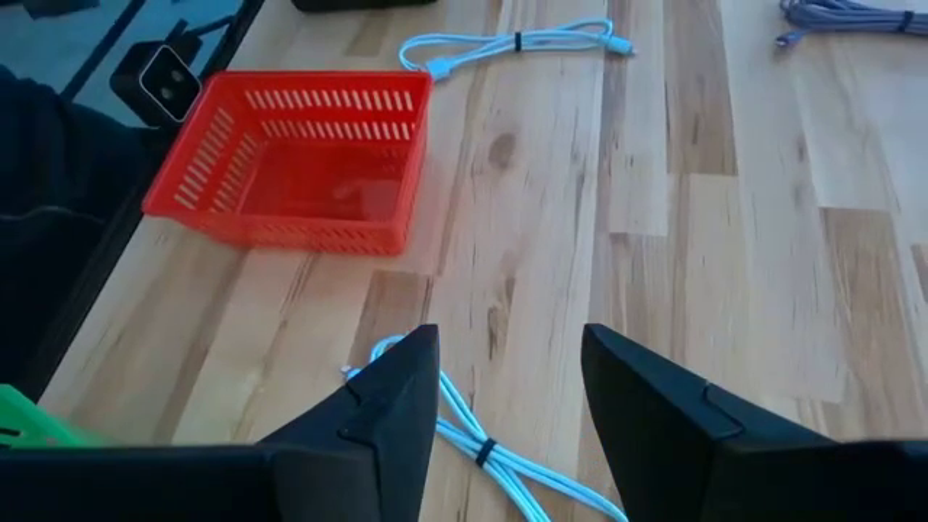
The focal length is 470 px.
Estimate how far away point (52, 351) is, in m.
0.290
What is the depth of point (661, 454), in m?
0.071
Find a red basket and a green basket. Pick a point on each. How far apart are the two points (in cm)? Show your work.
Red basket: at (292, 168), depth ≈ 33.8 cm
Green basket: at (31, 428), depth ≈ 22.4 cm
Gap across the image ≈ 16.9 cm
Depth gap = 33.8 - 22.4 = 11.4 cm
Straight-line distance = √(gap across the image² + depth gap²) = √(16.9² + 11.4²) = 20.4 cm
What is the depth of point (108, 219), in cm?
33.6
